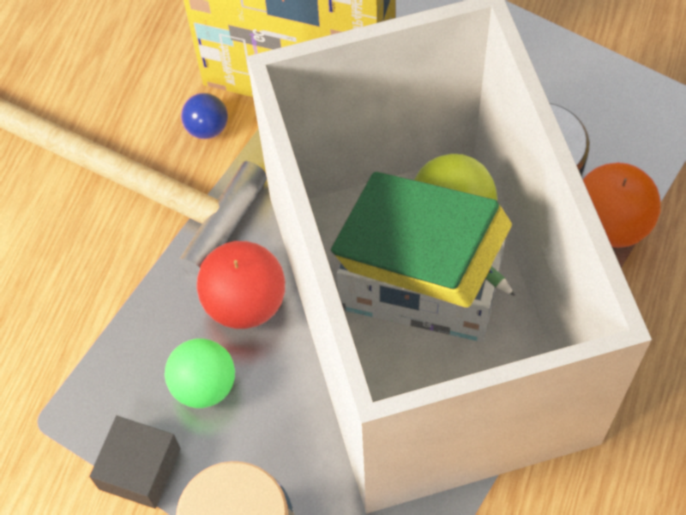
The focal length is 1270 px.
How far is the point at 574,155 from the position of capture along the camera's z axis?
44.00 inches

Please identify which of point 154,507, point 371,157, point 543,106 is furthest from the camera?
point 371,157

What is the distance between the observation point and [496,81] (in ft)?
3.310

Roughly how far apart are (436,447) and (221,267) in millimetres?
247

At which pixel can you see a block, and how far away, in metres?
(135, 462), 1.002 metres

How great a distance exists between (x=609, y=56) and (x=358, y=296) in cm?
35.9

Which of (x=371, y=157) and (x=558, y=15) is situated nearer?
(x=371, y=157)

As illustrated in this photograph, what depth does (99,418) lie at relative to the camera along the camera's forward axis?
1.060 m

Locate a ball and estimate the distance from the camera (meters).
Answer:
[204, 116], 1.144 meters

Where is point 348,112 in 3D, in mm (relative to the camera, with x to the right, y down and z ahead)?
(5, -118, 1036)

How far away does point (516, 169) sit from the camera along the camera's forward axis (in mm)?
1022

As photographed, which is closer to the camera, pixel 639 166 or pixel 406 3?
pixel 639 166

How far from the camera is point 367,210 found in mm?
953

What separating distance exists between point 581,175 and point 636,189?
84 mm

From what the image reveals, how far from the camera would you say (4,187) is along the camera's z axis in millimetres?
1163

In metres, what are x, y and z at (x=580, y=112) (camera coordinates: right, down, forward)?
(0.220, -0.134, 1.178)

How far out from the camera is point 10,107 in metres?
1.171

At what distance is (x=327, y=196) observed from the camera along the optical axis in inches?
45.03

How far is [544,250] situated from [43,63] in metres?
0.531
